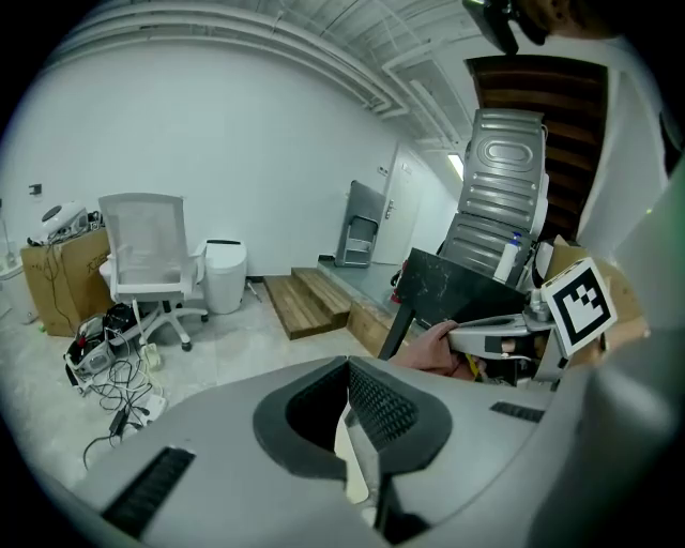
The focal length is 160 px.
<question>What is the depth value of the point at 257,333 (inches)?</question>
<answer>about 42.0 in</answer>
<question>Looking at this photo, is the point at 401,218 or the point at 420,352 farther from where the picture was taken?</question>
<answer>the point at 401,218</answer>
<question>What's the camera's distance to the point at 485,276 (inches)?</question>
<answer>about 10.5 in</answer>
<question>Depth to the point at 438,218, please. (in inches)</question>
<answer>about 140.1 in</answer>
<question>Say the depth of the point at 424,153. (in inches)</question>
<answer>about 99.3 in</answer>
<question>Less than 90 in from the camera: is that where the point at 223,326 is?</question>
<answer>yes</answer>
